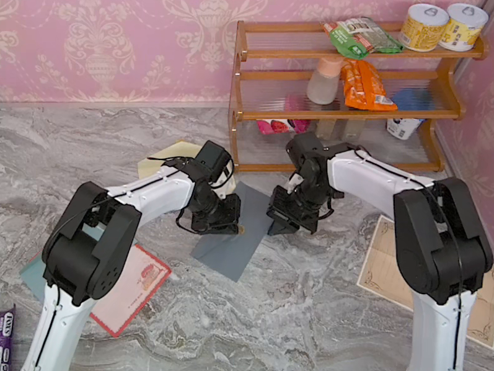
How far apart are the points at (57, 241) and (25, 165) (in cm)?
56.3
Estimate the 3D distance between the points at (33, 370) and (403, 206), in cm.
53.1
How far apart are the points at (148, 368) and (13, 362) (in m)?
0.244
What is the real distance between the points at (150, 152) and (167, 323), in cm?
41.4
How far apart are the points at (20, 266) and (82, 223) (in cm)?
43.4
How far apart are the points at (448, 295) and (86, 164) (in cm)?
79.4
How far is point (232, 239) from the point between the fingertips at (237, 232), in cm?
2.2
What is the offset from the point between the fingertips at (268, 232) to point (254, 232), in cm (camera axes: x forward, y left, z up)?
1.5, 2.8, -0.3
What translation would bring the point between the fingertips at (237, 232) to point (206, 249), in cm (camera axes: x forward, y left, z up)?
-2.3, 6.7, -3.2
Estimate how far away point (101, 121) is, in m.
1.195
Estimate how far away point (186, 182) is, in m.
0.732
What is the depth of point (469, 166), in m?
1.109
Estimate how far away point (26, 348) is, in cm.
84.7
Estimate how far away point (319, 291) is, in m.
0.909
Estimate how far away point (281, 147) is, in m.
1.141
